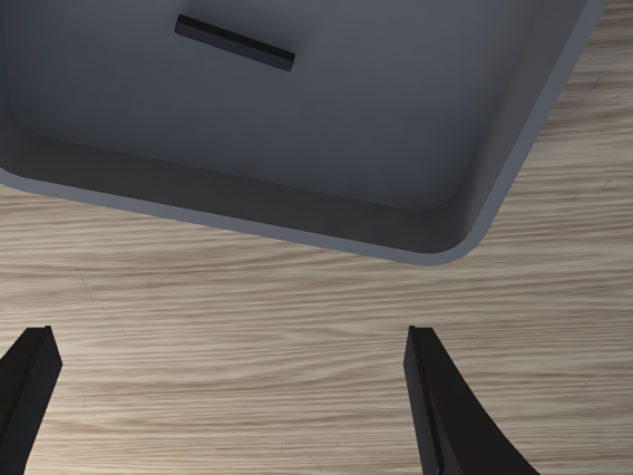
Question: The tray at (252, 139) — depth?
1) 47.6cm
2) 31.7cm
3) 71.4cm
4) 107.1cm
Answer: 2

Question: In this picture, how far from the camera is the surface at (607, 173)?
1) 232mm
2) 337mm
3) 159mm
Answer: 2

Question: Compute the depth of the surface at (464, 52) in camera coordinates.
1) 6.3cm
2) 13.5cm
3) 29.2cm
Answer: 3

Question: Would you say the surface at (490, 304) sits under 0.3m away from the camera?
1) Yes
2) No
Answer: 2

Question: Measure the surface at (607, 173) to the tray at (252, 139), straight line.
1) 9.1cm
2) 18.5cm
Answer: 2

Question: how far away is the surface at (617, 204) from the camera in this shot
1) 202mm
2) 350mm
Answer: 2

